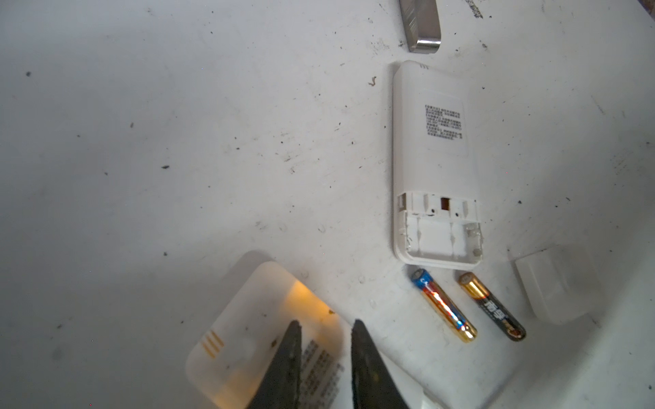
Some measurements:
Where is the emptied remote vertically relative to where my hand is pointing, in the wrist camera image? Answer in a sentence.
Jog 4.7 cm up.
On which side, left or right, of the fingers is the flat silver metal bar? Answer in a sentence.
I'm going with right.
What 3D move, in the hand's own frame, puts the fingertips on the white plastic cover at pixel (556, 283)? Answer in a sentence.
The fingertips will meet the white plastic cover at pixel (556, 283) after a gripper-frame move of 15.0 cm to the right, 2.4 cm down and 4.6 cm forward.
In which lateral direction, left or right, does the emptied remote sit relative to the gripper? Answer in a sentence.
That's right.
